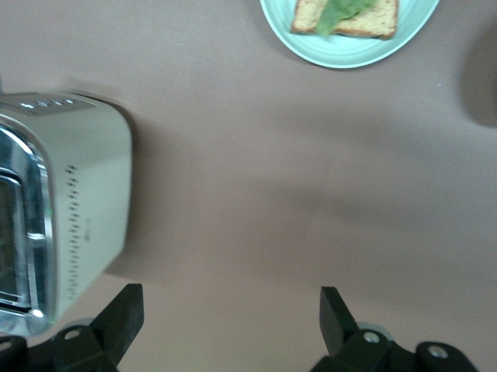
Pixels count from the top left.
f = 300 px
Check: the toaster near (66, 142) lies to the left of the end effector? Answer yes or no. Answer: Yes
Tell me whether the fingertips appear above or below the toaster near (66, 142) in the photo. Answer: Below
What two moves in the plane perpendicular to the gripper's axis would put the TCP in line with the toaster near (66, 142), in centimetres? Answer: Left 16.6 cm / up 9.6 cm
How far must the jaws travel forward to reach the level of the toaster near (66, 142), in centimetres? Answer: 13.0 cm
